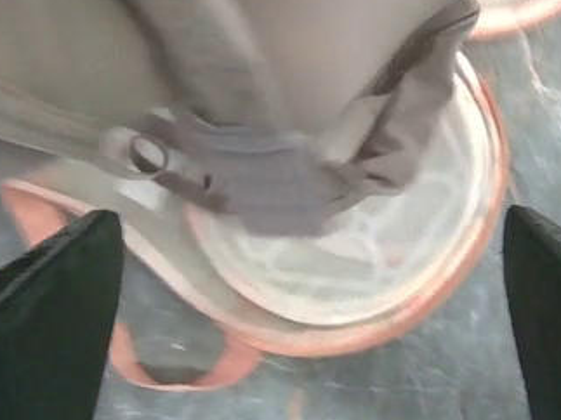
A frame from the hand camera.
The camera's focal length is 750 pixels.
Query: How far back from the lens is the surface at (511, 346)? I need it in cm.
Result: Close to 38.4cm.
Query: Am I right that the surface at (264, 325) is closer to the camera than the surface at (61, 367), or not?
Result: Nope
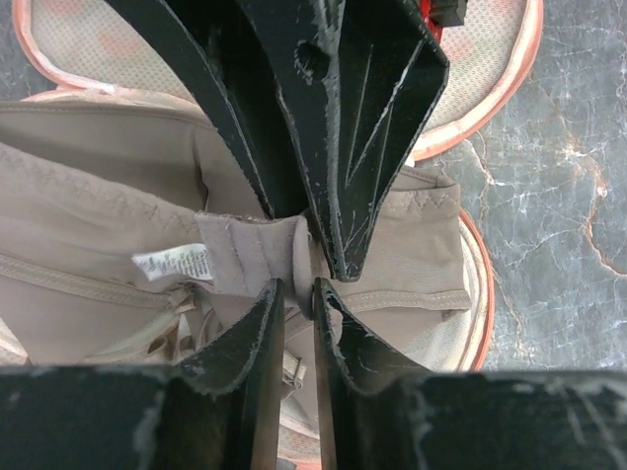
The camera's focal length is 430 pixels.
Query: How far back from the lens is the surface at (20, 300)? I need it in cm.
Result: Close to 20.9cm.
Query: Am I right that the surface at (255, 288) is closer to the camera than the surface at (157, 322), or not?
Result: Yep
